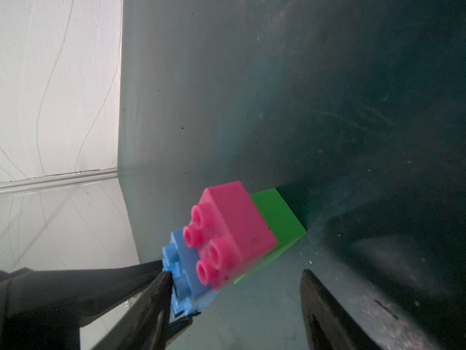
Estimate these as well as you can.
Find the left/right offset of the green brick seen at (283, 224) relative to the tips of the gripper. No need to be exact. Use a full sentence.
Relative to the jaws, the side-to-side position of the green brick seen at (283, 224) is 3 centimetres to the right.
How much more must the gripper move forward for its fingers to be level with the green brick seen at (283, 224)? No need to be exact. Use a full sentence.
In the gripper's forward direction, the gap from the tips to the green brick seen at (283, 224) measures 3 centimetres.
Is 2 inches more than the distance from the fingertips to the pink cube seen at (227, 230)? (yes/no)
Yes.
